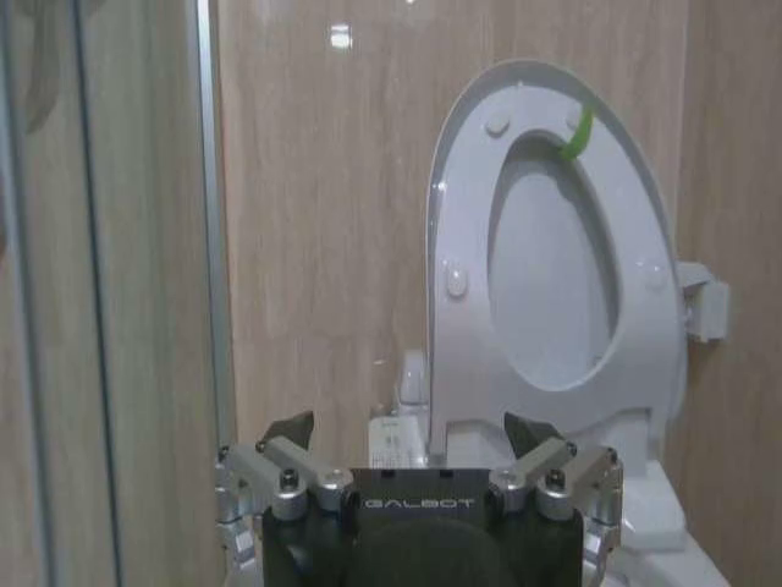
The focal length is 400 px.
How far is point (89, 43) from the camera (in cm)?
51.3
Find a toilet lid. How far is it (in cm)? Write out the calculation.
Pixel: (557, 324)
Endpoints: (428, 257), (671, 252)
Size in pixels = √((671 − 428)² + (257 − 252)²) = 243 px
Physical size ≈ 37.2 cm
Depth = focal length × physical size / size in pixels = 400 × 37.2 / 243 = 61.2 cm
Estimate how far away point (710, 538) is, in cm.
89.4
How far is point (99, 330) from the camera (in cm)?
55.2
